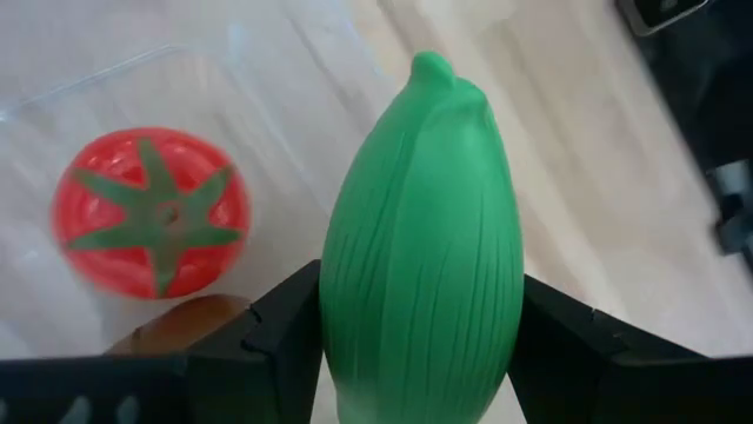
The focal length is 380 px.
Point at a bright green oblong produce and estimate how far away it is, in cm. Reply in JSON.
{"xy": [425, 236], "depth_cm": 6.7}
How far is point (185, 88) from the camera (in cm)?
15.4
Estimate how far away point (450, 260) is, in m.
0.067
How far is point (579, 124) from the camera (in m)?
0.247
